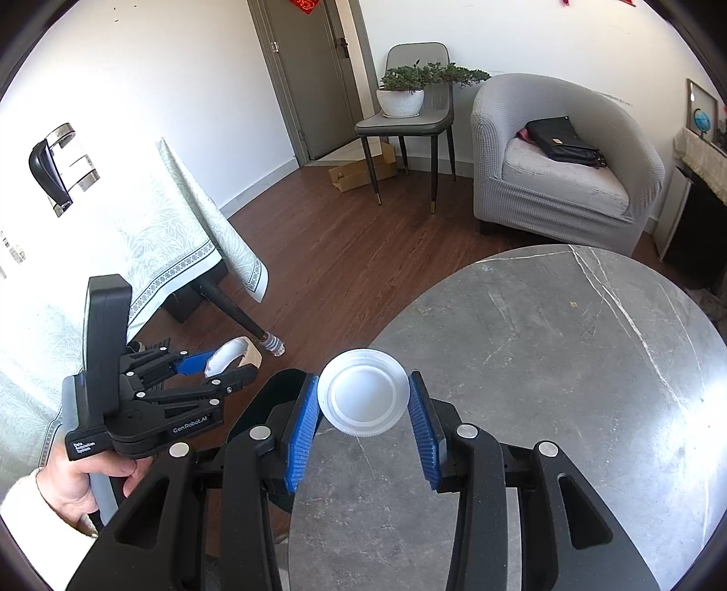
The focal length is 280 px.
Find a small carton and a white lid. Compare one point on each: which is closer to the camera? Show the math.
Small carton: at (346, 177), depth ~ 150.1 cm
White lid: at (362, 384), depth ~ 12.2 cm
Comparison: 12.2 < 150.1
Closer: white lid
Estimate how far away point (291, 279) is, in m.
1.12
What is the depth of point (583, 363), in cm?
16.0
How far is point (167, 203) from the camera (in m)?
0.39
